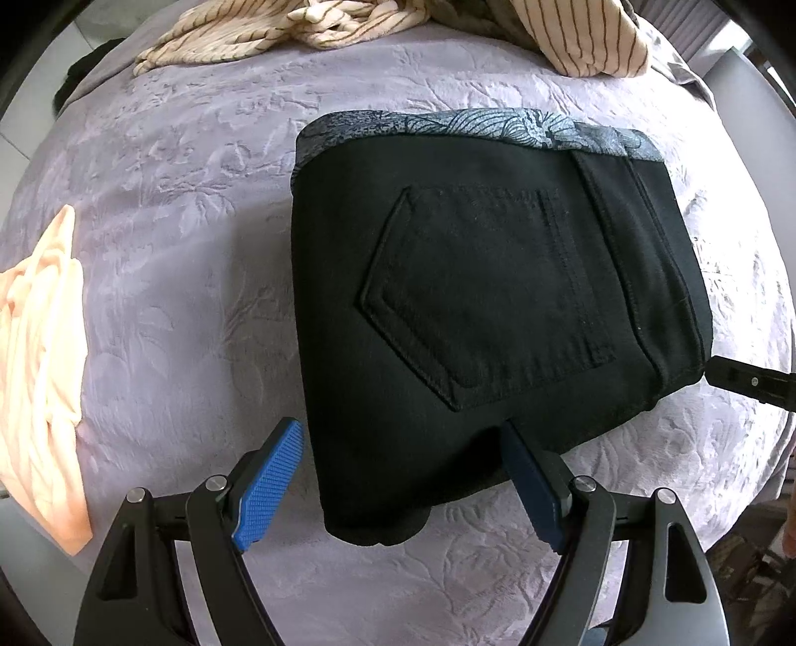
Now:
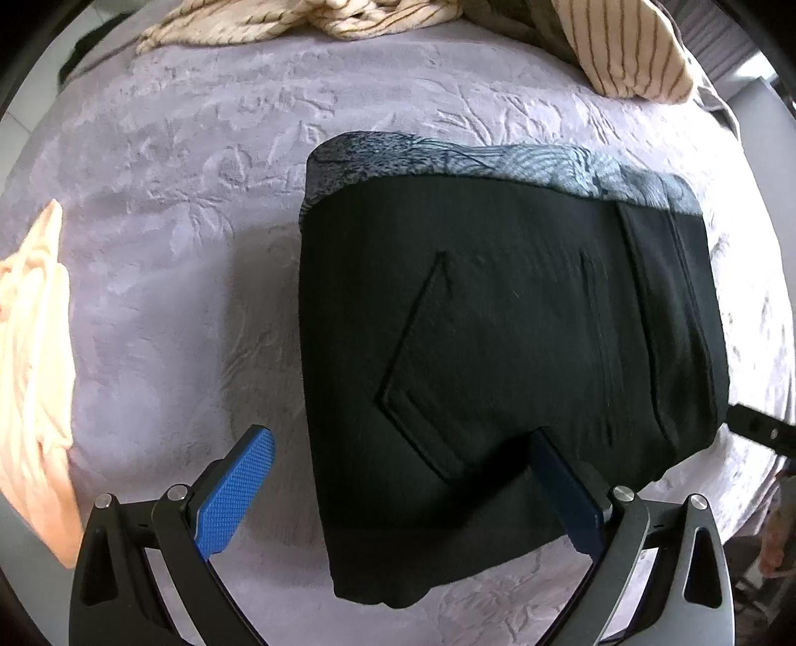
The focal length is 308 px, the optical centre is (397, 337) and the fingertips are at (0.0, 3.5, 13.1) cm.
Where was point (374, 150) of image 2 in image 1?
[350, 123]
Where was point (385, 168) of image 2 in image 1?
[357, 132]
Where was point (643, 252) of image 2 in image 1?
[602, 191]
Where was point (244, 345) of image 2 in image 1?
[244, 300]
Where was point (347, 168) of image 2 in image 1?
[328, 136]
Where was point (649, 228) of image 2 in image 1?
[607, 171]
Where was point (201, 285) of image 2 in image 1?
[206, 255]
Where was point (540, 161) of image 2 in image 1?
[490, 119]
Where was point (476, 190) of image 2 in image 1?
[435, 144]
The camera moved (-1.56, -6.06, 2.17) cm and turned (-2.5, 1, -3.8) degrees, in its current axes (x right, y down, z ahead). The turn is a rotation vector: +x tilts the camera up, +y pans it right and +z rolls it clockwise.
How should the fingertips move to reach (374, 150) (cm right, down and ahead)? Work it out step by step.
Match in image 1: (350, 123)
Lens distortion: too large to triangulate
Depth ~ 17.3 cm
Right of the camera ~ -1.5 cm
Down from the camera ~ -12.1 cm
From the fingertips = (right, down, depth) - fingertips = (-1.5, -12.1, 17.3) - (0.0, 3.5, 13.1) = (-1.5, -15.6, 4.2) cm
Would closing now pinch that exact spot? no
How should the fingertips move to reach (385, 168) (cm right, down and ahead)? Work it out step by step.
Match in image 1: (357, 132)
Lens distortion: too large to triangulate
Depth ~ 17.2 cm
Right of the camera ~ -0.8 cm
Down from the camera ~ -10.6 cm
From the fingertips = (right, down, depth) - fingertips = (-0.8, -10.6, 17.2) - (0.0, 3.5, 13.1) = (-0.8, -14.1, 4.1) cm
Would closing now pinch that exact spot? no
